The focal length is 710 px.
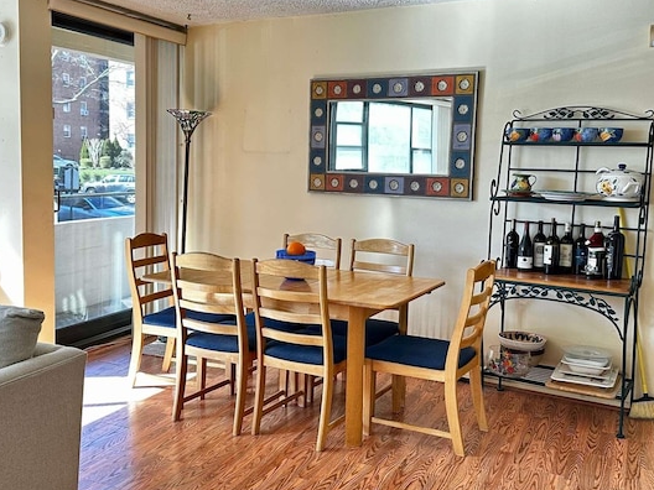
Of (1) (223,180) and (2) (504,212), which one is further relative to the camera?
(1) (223,180)

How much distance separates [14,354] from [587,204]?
2.96 meters

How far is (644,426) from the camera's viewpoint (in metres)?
3.80

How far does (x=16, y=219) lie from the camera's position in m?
4.02

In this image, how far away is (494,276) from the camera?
147 inches

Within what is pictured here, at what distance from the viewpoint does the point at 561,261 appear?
4093 mm

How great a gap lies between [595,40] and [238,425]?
287cm

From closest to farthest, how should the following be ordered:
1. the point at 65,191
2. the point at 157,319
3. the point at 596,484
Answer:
1. the point at 596,484
2. the point at 157,319
3. the point at 65,191

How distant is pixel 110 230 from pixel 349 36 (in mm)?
2166

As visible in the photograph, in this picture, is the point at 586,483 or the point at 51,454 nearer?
the point at 51,454

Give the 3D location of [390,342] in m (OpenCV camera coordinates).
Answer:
(0.32, 0.49, 3.63)

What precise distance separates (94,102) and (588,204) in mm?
3230

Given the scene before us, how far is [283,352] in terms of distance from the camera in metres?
3.49

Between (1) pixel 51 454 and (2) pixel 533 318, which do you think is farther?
(2) pixel 533 318

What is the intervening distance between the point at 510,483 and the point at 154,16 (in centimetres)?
373

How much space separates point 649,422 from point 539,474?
3.43 ft

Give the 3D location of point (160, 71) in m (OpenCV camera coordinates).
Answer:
(-1.22, -1.28, 5.17)

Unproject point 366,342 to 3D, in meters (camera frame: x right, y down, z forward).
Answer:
(0.20, 0.50, 3.69)

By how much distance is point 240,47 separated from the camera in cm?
505

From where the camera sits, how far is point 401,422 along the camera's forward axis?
12.2 ft

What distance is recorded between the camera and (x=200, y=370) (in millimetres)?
3949

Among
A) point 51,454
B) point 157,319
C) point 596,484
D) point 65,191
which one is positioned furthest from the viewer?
point 65,191

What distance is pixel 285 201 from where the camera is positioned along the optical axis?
5.02 m
